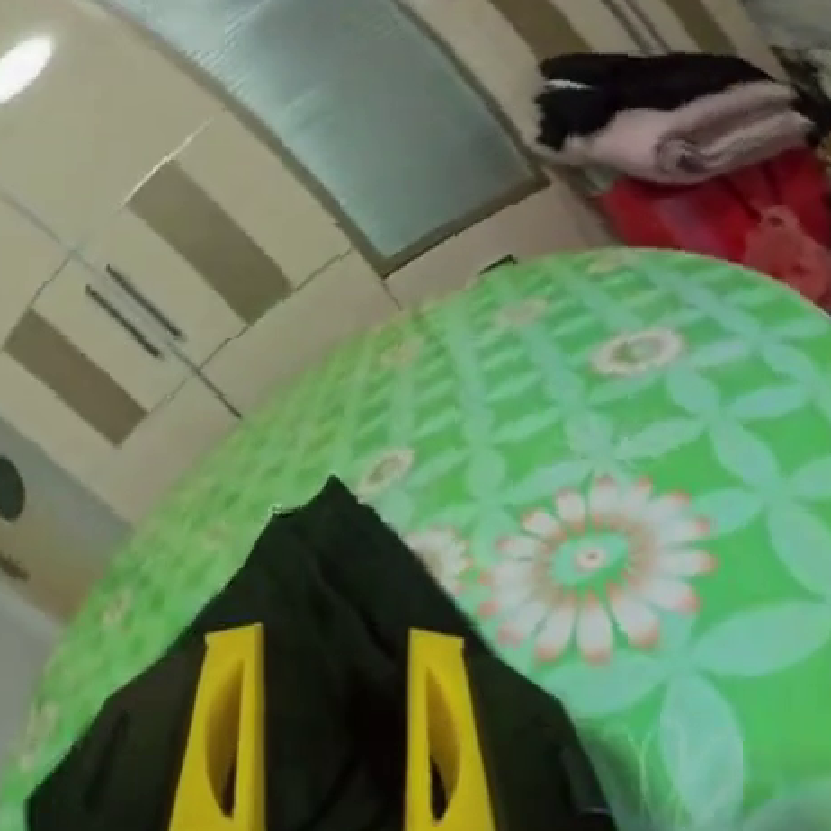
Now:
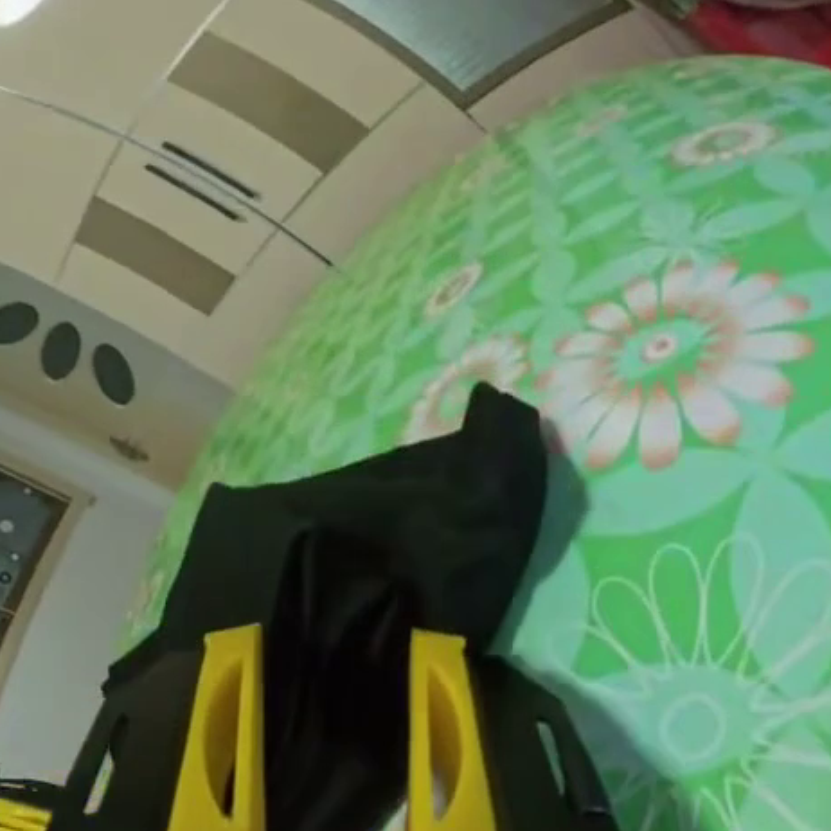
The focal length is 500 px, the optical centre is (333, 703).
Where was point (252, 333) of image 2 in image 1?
[154, 471]
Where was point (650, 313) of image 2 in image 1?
[579, 524]
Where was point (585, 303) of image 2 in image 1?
[519, 507]
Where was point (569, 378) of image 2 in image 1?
[511, 578]
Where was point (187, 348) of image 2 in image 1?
[89, 476]
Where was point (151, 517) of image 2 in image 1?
[34, 645]
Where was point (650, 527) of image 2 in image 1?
[593, 714]
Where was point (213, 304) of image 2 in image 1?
[122, 437]
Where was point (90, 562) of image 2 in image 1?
out of view
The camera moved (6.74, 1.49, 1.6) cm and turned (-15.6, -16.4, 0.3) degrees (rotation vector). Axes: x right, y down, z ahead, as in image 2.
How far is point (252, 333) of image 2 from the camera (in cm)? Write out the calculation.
Match in image 1: (154, 471)
Lens distortion: too large to triangulate
Depth by eye ≈ 125.8 cm
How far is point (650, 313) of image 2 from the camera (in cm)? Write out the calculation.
Match in image 1: (579, 524)
Lens distortion: too large to triangulate
Depth by eye ≈ 17.7 cm
